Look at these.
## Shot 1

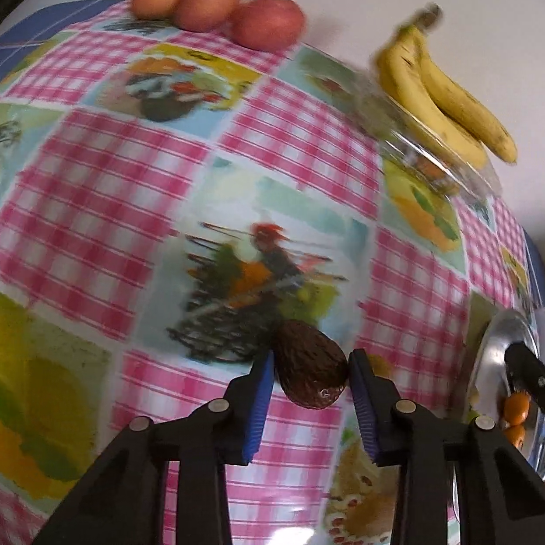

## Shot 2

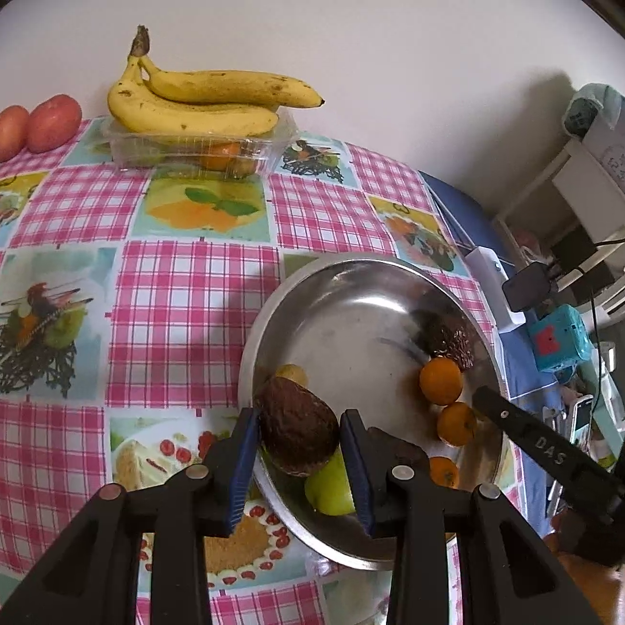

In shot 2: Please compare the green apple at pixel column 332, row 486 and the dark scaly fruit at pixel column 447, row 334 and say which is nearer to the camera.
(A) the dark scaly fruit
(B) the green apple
B
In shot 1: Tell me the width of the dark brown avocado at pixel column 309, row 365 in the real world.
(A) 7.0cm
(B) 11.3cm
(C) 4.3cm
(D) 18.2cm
C
